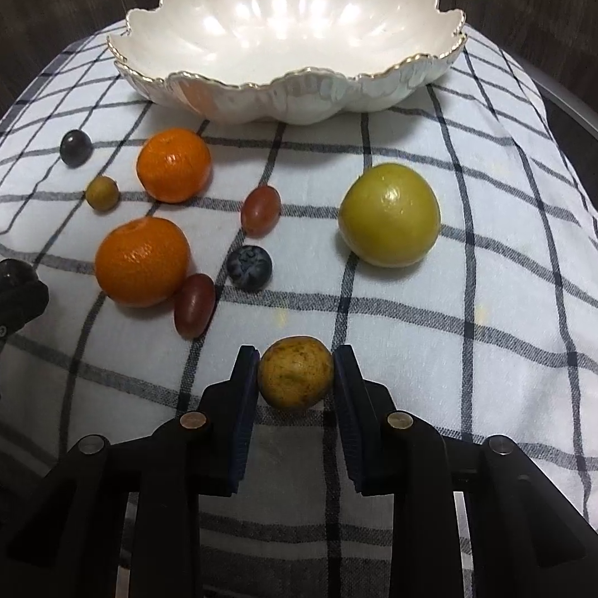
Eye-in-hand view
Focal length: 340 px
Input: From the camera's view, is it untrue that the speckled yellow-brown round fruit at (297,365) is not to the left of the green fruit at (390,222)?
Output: yes
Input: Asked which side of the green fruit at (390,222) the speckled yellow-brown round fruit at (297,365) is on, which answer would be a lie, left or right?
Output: right
